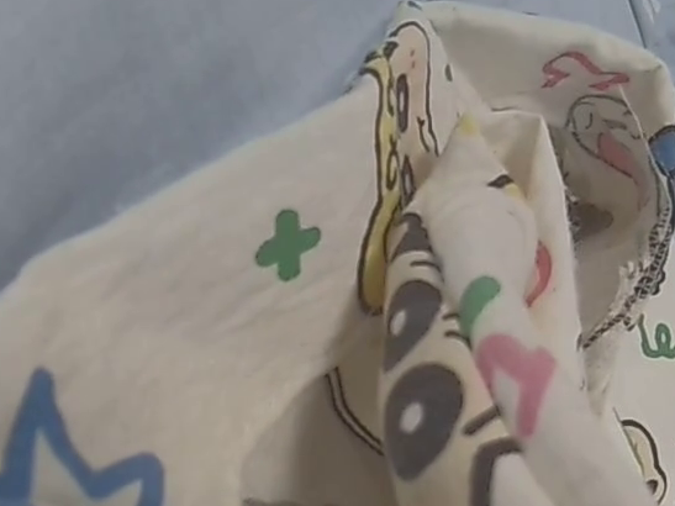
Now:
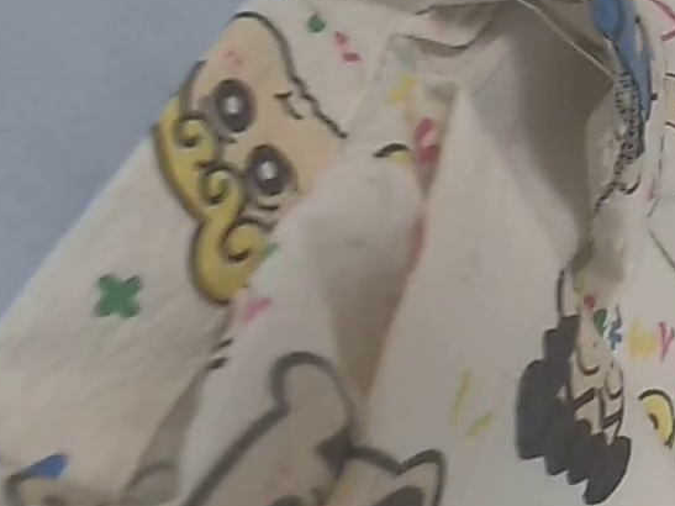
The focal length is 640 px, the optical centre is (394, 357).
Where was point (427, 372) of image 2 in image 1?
moved
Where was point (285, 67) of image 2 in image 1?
moved
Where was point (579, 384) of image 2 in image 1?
moved
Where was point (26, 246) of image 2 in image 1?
moved
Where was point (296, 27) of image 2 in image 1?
moved
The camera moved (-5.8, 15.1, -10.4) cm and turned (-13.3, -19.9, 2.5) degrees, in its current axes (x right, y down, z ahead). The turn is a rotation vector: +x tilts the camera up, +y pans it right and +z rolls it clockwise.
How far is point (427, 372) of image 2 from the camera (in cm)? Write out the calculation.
In image 1: it moved, so can't triangulate
Estimated depth ~ 9.7 cm
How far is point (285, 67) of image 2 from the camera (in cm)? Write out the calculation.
In image 1: it moved, so can't triangulate
Estimated depth ~ 11.1 cm
